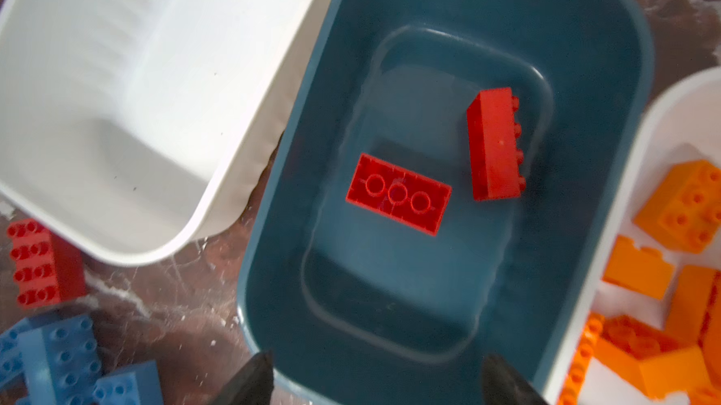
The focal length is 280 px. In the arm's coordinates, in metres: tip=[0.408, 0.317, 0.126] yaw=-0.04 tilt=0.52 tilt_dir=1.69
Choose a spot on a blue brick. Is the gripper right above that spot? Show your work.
Blue brick: at (127, 394)
Where the gripper would land: (384, 289)
Gap right in the picture: about -0.187 m
Gap up in the picture: about -0.070 m
Picture right, in the arm's axes = (cos(yaw), sin(yaw)) = (cos(-0.04), sin(-0.04)) = (0.999, -0.040)
Picture up, in the arm's axes = (-sin(yaw), cos(yaw)) = (0.040, 0.999)
Move = gap right * picture right + gap up * picture up = -0.187 * (0.999, -0.040) + (-0.070) * (0.040, 0.999) = (-0.190, -0.062) m
New position = tip + move = (0.408, 0.317) + (-0.190, -0.062) = (0.218, 0.255) m
Length of the move = sqrt((-0.190)^2 + (-0.062)^2) = 0.200 m
Lined up (within 0.02 m)? 0.200 >= 0.02, so no
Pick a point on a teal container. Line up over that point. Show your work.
Teal container: at (379, 307)
Where the gripper would land: (384, 289)
Gap right in the picture: about -0.004 m
Gap up in the picture: about -0.012 m
Picture right, in the arm's axes = (cos(yaw), sin(yaw)) = (cos(-0.04), sin(-0.04)) = (0.999, -0.040)
Picture up, in the arm's axes = (-sin(yaw), cos(yaw)) = (0.040, 0.999)
Move = gap right * picture right + gap up * picture up = -0.004 * (0.999, -0.040) + (-0.012) * (0.040, 0.999) = (-0.004, -0.012) m
New position = tip + move = (0.408, 0.317) + (-0.004, -0.012) = (0.404, 0.305) m
Length of the move = sqrt((-0.004)^2 + (-0.012)^2) = 0.013 m
Lined up before moving (within 0.02 m)? 0.013 < 0.02, so yes
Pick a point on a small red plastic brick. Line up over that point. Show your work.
Small red plastic brick: at (409, 198)
Where the gripper would land: (384, 289)
Gap right in the picture: about 0.019 m
Gap up in the picture: about 0.061 m
Picture right, in the arm's axes = (cos(yaw), sin(yaw)) = (cos(-0.04), sin(-0.04)) = (0.999, -0.040)
Picture up, in the arm's axes = (-sin(yaw), cos(yaw)) = (0.040, 0.999)
Move = gap right * picture right + gap up * picture up = 0.019 * (0.999, -0.040) + 0.061 * (0.040, 0.999) = (0.021, 0.060) m
New position = tip + move = (0.408, 0.317) + (0.021, 0.060) = (0.429, 0.377) m
Length of the move = sqrt(0.021^2 + 0.060^2) = 0.064 m
Lined up before moving (within 0.02 m)? 0.064 >= 0.02, so no
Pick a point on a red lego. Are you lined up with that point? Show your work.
Red lego: at (493, 128)
Where the gripper would land: (384, 289)
Gap right in the picture: about 0.071 m
Gap up in the picture: about 0.100 m
Picture right, in the arm's axes = (cos(yaw), sin(yaw)) = (cos(-0.04), sin(-0.04)) = (0.999, -0.040)
Picture up, in the arm's axes = (-sin(yaw), cos(yaw)) = (0.040, 0.999)
Move = gap right * picture right + gap up * picture up = 0.071 * (0.999, -0.040) + 0.100 * (0.040, 0.999) = (0.075, 0.097) m
New position = tip + move = (0.408, 0.317) + (0.075, 0.097) = (0.483, 0.414) m
Length of the move = sqrt(0.075^2 + 0.097^2) = 0.123 m
Lined up (within 0.02 m)? 0.123 >= 0.02, so no
